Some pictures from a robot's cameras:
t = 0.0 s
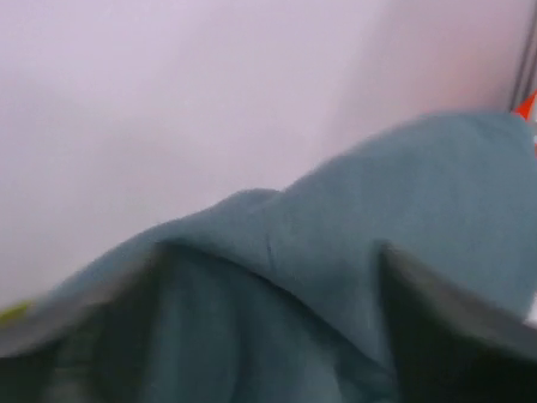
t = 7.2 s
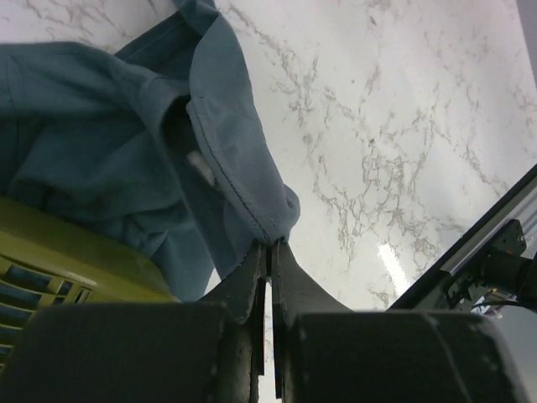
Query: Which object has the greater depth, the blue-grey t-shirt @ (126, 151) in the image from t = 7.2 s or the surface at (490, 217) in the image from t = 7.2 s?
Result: the surface at (490, 217) in the image from t = 7.2 s
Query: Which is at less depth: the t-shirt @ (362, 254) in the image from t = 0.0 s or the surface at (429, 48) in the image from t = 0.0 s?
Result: the t-shirt @ (362, 254) in the image from t = 0.0 s
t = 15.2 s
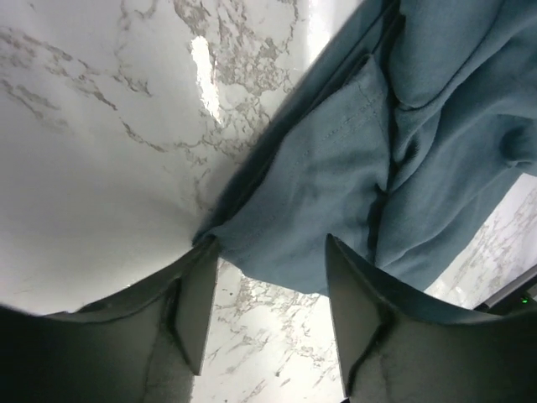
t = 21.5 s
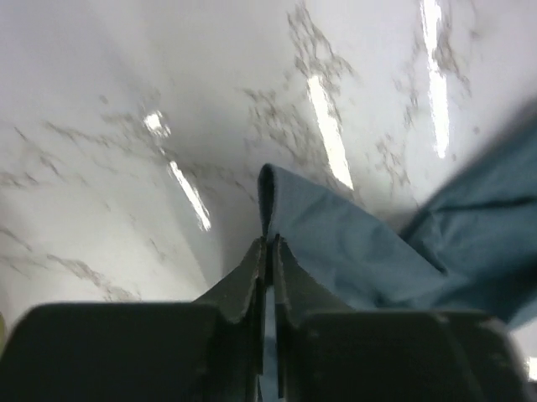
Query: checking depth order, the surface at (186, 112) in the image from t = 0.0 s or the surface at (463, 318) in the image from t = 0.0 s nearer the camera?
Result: the surface at (463, 318) in the image from t = 0.0 s
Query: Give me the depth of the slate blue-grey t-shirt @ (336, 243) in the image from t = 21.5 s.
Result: 219 mm
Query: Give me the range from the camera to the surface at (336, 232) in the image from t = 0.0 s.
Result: 151 mm
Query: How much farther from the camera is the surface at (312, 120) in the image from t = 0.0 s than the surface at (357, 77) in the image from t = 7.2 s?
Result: 319 mm
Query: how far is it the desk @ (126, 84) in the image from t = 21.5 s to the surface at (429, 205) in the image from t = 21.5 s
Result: 215 mm
